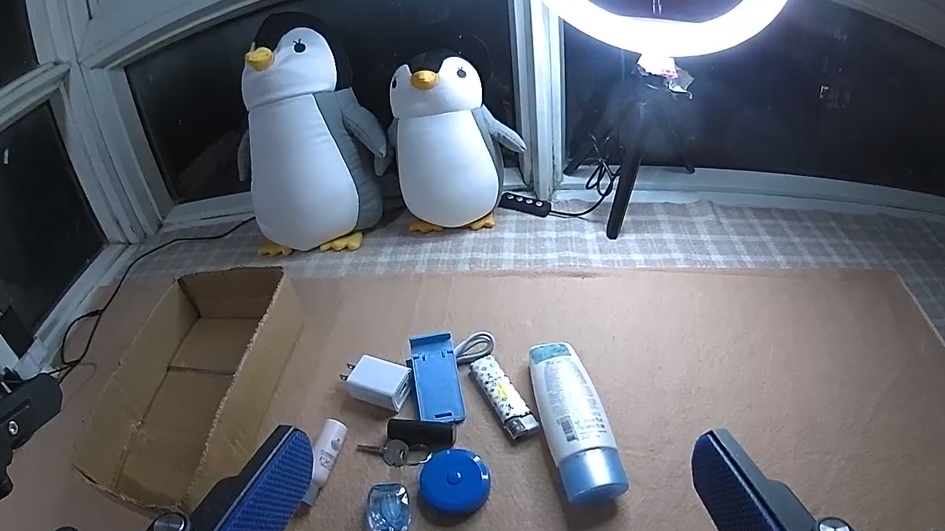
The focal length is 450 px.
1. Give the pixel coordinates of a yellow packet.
Not in the image.
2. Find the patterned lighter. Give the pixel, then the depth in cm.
(x=503, y=397), 34.4 centimeters
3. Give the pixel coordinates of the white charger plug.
(x=377, y=383)
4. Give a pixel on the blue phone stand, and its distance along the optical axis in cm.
(x=435, y=381), 35.7 centimeters
